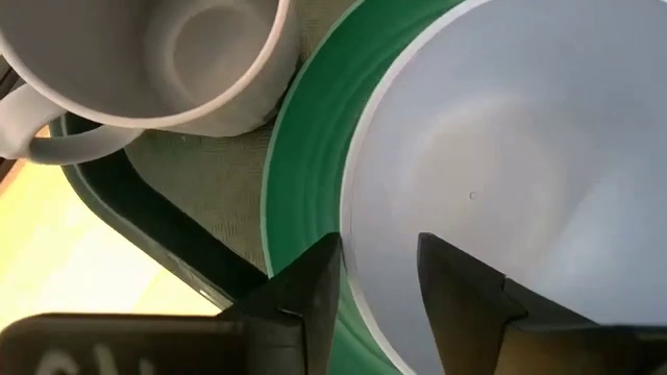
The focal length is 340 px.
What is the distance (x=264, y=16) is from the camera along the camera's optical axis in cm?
18.3

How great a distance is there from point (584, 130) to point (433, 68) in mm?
79

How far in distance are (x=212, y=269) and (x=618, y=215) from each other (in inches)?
7.60

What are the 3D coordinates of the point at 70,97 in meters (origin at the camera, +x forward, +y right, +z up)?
(0.099, -0.079, 0.028)

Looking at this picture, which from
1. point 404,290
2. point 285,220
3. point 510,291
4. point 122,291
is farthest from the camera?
point 122,291

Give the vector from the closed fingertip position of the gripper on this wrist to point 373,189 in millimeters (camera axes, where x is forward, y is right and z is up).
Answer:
(20, 4, 20)

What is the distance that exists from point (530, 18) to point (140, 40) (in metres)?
0.18

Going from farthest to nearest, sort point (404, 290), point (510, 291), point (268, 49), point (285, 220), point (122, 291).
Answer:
point (122, 291), point (285, 220), point (404, 290), point (268, 49), point (510, 291)

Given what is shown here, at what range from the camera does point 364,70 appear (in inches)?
6.97

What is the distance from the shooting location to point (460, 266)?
0.259 feet

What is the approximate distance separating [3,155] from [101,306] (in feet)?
0.39

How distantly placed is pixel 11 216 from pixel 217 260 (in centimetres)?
12.0

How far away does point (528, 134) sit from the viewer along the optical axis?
5.87 inches

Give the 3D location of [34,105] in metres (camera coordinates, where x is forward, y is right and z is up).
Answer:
(0.105, -0.095, 0.027)

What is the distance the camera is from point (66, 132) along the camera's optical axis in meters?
0.17

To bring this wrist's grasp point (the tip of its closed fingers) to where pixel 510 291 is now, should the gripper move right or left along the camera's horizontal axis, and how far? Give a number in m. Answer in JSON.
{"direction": "right", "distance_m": 0.025}

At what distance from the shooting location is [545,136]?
0.15 metres

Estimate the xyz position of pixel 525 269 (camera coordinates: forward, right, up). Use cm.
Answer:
(15.2, 8.6, -3.6)

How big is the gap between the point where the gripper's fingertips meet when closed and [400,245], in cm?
3.2

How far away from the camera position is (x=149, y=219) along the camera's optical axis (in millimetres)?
177

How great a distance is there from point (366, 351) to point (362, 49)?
159mm

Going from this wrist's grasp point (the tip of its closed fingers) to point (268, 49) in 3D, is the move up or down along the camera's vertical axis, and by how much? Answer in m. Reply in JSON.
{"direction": "up", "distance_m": 0.064}

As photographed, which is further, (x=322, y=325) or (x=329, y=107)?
(x=329, y=107)

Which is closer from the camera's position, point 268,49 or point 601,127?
point 268,49

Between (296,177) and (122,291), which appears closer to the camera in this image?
(296,177)

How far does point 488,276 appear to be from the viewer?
0.07 metres

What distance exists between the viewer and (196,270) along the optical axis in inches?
6.92
